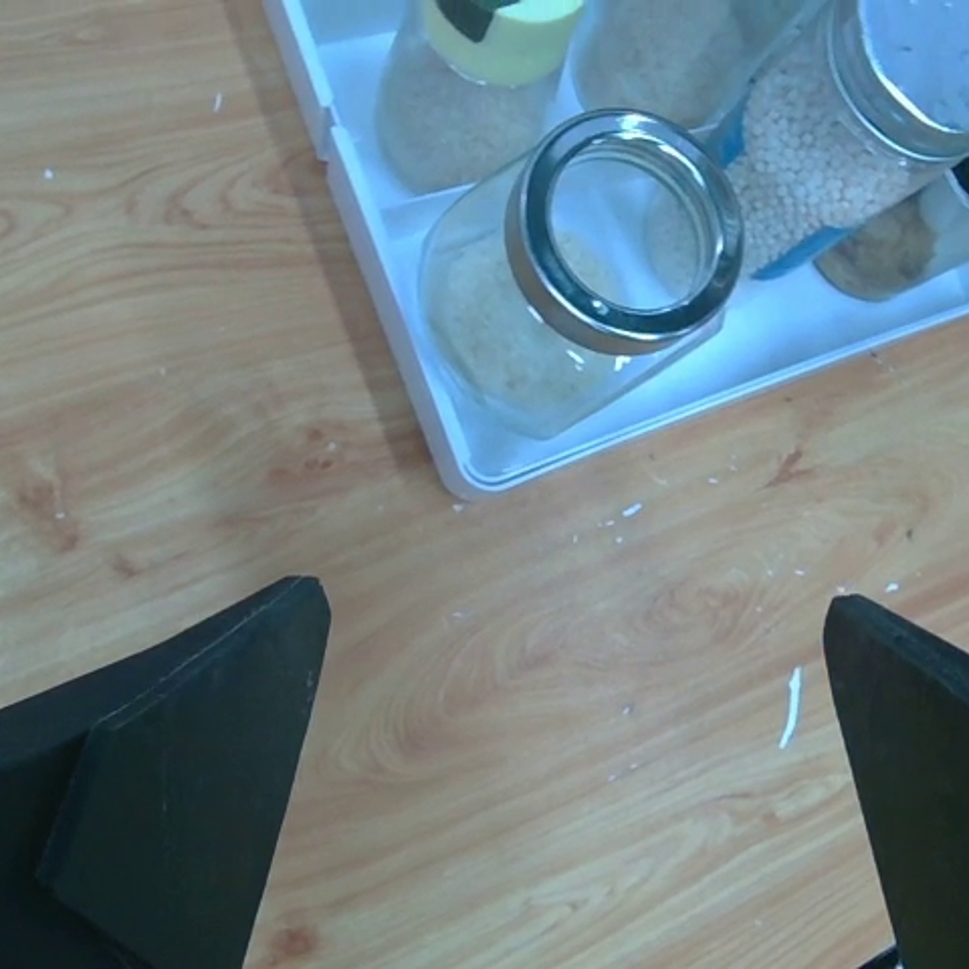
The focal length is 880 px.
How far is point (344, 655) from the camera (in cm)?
31.3
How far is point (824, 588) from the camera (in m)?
0.37
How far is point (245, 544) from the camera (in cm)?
30.8
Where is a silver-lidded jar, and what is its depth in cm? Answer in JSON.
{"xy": [568, 301], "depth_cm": 23.6}
